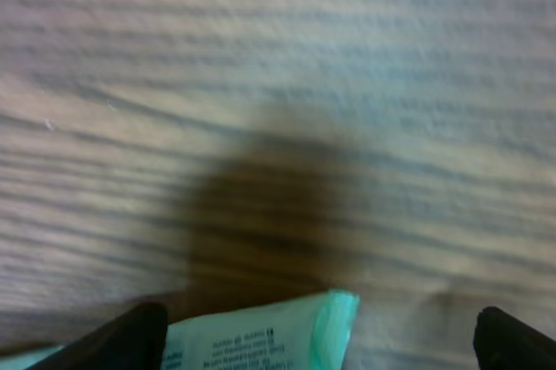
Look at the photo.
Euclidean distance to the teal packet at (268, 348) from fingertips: 2.1 cm
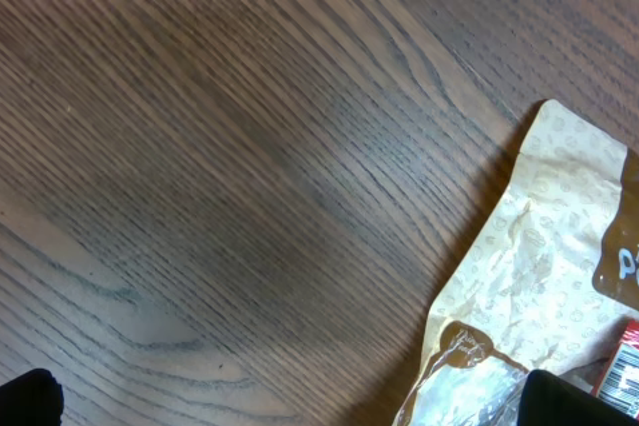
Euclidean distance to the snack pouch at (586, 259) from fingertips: 14.2 cm
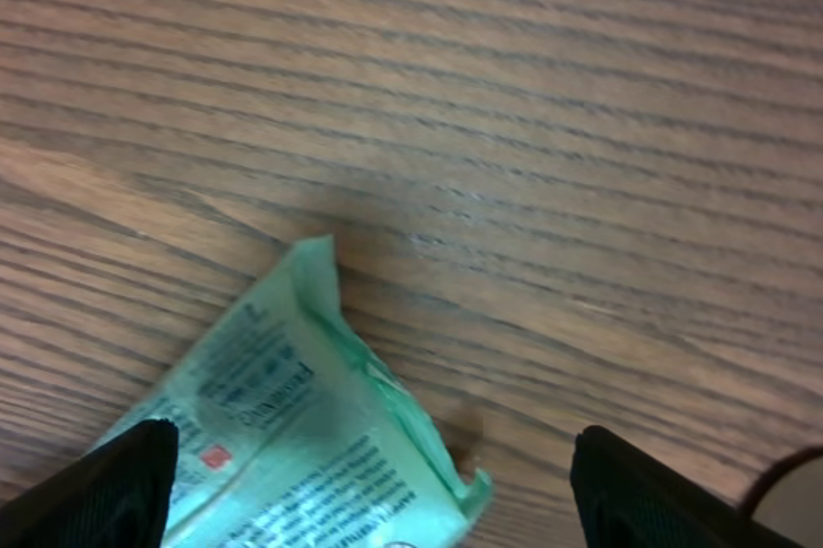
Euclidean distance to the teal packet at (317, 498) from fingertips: 3.7 cm
